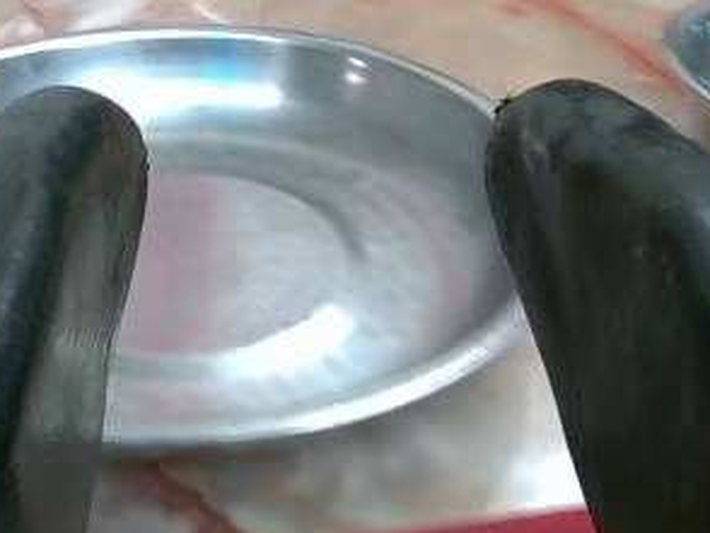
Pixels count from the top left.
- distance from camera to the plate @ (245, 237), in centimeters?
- About 25.6 cm.
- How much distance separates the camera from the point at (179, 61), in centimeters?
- About 29.5 cm.
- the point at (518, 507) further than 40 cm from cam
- No.
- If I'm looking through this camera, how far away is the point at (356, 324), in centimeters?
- About 23.0 cm.
